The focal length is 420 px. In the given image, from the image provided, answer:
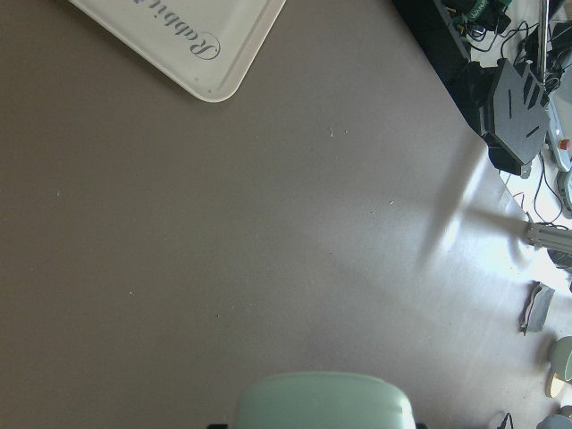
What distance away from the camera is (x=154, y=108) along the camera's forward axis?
1.246ft

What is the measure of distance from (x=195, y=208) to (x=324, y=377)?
0.317 metres

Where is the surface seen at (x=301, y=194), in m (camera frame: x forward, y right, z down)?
(0.509, 0.019, -0.028)

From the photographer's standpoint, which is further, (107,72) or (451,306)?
(451,306)

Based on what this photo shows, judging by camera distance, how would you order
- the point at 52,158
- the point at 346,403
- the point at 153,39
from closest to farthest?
the point at 346,403, the point at 52,158, the point at 153,39

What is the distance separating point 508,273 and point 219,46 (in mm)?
821

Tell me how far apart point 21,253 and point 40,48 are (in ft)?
0.533

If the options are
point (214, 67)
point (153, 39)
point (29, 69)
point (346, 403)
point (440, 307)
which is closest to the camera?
point (346, 403)

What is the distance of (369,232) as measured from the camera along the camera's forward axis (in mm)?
603

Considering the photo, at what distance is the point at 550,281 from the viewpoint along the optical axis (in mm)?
1103

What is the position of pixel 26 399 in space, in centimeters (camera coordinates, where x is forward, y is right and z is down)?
(36.2, -22.8, 16.0)

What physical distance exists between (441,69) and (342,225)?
0.925 feet

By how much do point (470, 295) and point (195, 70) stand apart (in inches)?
27.64

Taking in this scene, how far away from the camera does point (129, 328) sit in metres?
0.407

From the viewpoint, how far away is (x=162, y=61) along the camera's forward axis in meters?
0.372

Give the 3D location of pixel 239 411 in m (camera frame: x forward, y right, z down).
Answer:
(0.133, -0.015, 0.062)

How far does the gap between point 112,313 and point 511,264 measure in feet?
2.803

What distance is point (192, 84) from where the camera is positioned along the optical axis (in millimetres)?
393

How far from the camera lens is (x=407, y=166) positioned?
2.051 feet

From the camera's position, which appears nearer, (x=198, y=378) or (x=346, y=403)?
(x=346, y=403)

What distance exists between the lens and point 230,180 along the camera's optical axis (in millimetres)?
444

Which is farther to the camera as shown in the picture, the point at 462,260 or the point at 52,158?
the point at 462,260

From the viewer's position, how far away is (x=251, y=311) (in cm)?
49.8
